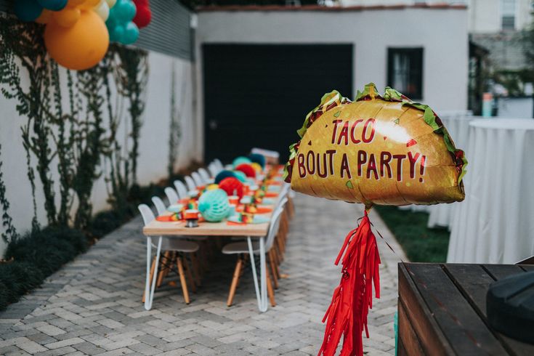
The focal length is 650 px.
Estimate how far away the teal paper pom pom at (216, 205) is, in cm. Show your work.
Endpoints: (214, 188), (214, 222)
Actual size ≈ 29.2 cm
Size in the image = 222 − 188 = 34 px
Distance from the camera = focal length × actual size ÷ size in the image = 650 × 29.2 ÷ 34 = 558.2 cm
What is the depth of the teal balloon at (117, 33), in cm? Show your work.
Endpoints: (117, 24), (117, 42)
Actual size ≈ 20.4 cm
Size in the image = 42 − 24 = 18 px
Distance from the camera = focal length × actual size ÷ size in the image = 650 × 20.4 ÷ 18 = 736.7 cm
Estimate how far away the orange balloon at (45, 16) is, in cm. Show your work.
Endpoints: (49, 10), (40, 23)
Actual size ≈ 15.8 cm
Size in the image = √((49 − 40)² + (23 − 10)²) = 16 px
Distance from the camera = focal length × actual size ÷ size in the image = 650 × 15.8 ÷ 16 = 641.9 cm
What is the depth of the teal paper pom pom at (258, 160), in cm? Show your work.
Endpoints: (249, 154), (265, 164)
Actual size ≈ 27.1 cm
Size in the image = √((265 − 249)² + (164 − 154)²) = 19 px
Distance from the camera = focal length × actual size ÷ size in the image = 650 × 27.1 ÷ 19 = 927.1 cm
